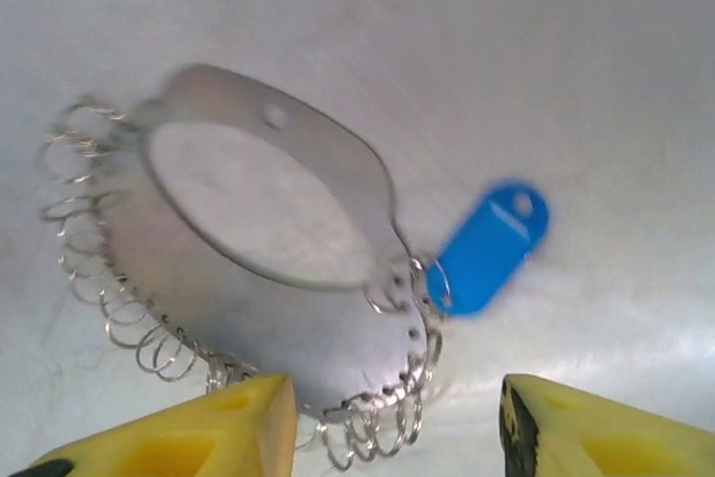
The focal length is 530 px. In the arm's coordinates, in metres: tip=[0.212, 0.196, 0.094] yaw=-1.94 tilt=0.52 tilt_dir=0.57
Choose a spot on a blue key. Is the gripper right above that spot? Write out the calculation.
Blue key: at (492, 250)
Going straight down, the gripper lands at: (505, 271)
Gap right in the image ≈ -0.005 m
Gap up in the image ≈ 0.007 m
Image right, in the arm's axes = (cos(yaw), sin(yaw)) = (cos(-1.94), sin(-1.94)) = (-0.361, -0.933)
Image up, in the arm's axes = (-sin(yaw), cos(yaw)) = (0.933, -0.361)
Move = gap right × image right + gap up × image up = -0.005 × (-0.361, -0.933) + 0.007 × (0.933, -0.361) = (0.008, 0.002) m
Goal = tip + move = (0.212, 0.196) + (0.008, 0.002) = (0.220, 0.198) m
Length of the move = √(0.008² + 0.002²) = 0.008 m
Lined up (within 0.02 m)? 0.008 < 0.02, so yes
